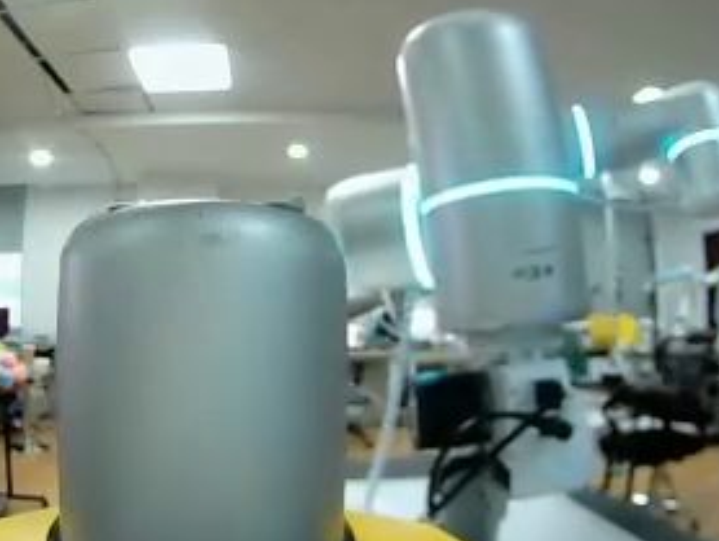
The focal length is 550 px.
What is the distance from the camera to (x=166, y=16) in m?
2.607

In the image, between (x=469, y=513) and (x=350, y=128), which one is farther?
(x=350, y=128)

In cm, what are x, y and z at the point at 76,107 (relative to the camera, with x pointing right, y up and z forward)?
(-203.4, 124.2, 353.5)

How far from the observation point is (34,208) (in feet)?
15.183

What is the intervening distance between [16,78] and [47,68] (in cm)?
27.4

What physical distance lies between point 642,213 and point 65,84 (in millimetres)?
5128

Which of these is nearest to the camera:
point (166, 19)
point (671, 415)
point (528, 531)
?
point (528, 531)

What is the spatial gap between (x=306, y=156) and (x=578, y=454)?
4808 millimetres

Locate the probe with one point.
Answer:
[200, 415]

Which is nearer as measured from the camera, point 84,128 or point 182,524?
point 182,524

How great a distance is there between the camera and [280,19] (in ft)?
9.176

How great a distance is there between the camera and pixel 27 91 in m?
3.150

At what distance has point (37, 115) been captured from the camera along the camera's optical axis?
3.539 meters

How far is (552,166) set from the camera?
0.965ft

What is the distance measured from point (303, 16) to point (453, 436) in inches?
115.36

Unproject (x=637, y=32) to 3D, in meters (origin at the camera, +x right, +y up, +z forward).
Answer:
(1.838, 1.433, 2.897)

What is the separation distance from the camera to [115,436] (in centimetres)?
6.9

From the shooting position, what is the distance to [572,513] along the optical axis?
583 mm
